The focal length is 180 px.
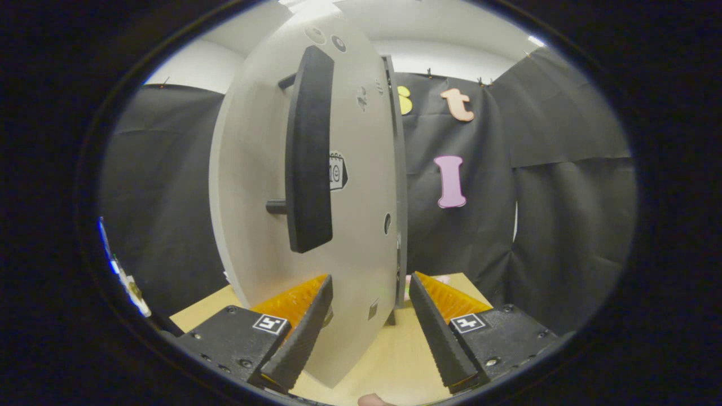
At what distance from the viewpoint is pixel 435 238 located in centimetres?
86.0

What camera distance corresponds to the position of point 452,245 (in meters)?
0.844

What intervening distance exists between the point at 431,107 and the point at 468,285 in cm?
105.6

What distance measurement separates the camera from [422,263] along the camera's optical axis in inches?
34.75

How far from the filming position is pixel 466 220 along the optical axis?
0.817 metres

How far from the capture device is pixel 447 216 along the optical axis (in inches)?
32.99

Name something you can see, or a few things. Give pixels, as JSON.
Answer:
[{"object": "light wooden desk", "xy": [389, 356]}, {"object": "small sticker", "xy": [337, 170]}, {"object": "long dark bar handle", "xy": [309, 152]}, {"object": "shoe cabinet door", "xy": [254, 186]}]

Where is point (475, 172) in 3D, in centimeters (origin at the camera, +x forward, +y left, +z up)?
(78.1, -55.1, 18.9)

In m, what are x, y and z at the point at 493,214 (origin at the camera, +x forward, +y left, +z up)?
(0.773, -0.658, -0.053)

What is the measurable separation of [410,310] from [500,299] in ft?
2.419

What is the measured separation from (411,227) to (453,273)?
0.399m

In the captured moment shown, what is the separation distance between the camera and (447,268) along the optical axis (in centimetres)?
85.8

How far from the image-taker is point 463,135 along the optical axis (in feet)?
2.538

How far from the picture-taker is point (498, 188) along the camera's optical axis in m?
0.751

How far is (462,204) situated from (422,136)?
443 millimetres
